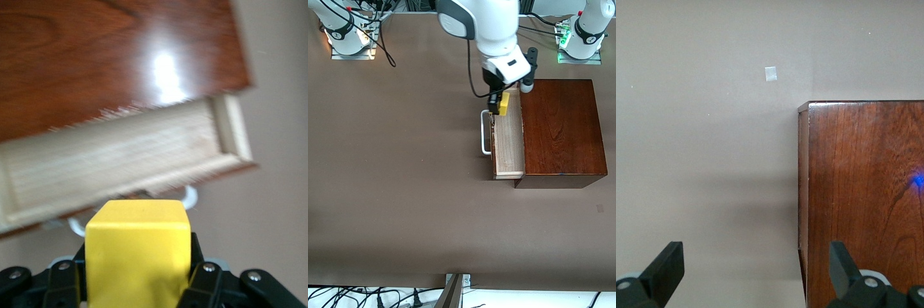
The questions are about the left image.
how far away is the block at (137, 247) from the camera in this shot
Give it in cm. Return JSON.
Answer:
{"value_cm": 11.8}
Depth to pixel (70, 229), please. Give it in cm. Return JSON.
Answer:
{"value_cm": 46.6}
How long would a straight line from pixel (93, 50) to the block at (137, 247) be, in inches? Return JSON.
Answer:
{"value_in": 8.6}
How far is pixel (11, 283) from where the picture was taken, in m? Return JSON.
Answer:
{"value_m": 0.104}
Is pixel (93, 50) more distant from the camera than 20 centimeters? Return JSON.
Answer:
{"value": true}
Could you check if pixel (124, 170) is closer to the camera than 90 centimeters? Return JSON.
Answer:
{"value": true}
